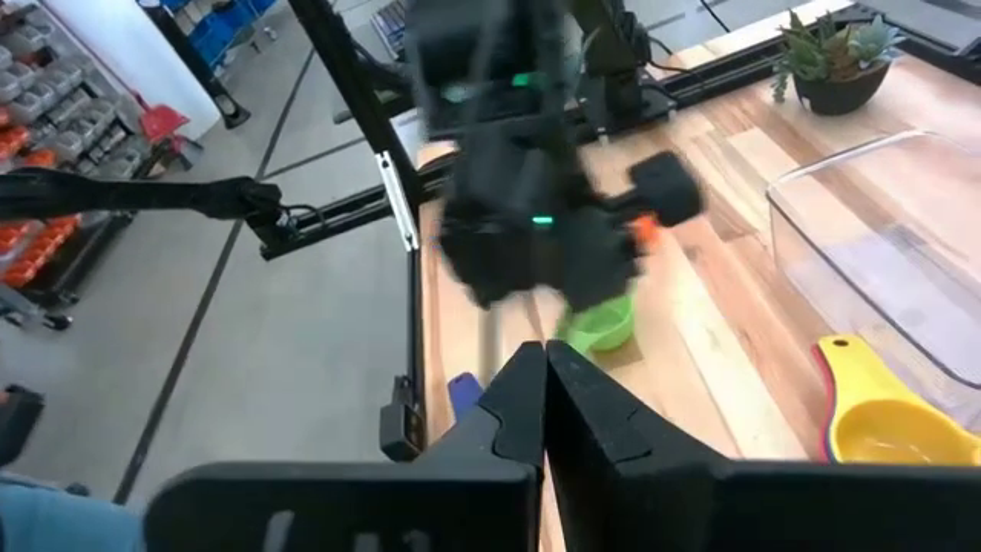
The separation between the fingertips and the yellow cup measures 14.2 in.
